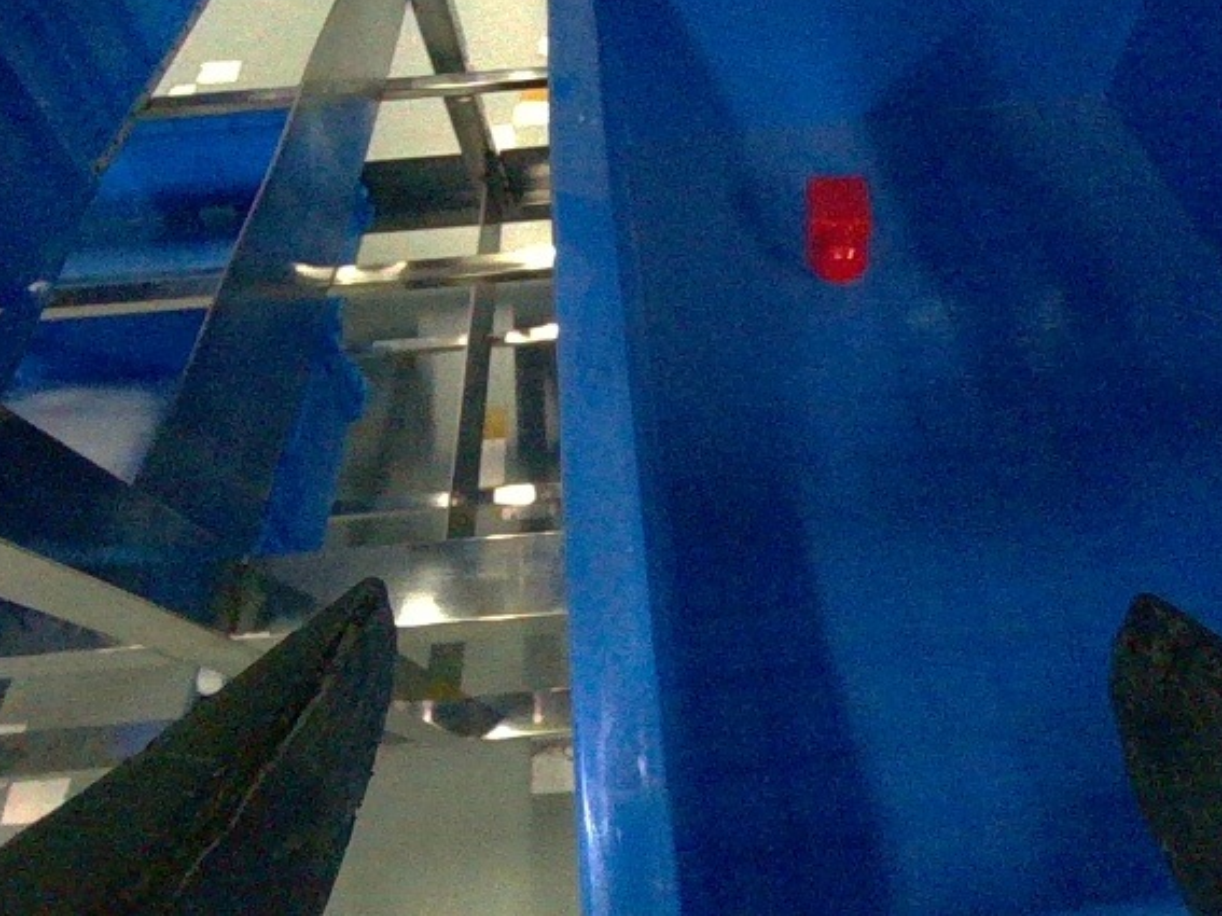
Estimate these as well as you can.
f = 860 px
### Of the crate and the block, which sits deeper in the scene?
The block.

### How wide is the block, for grasping purposes?
3.5 cm.

### Can u tell how long the block is
5.9 cm.

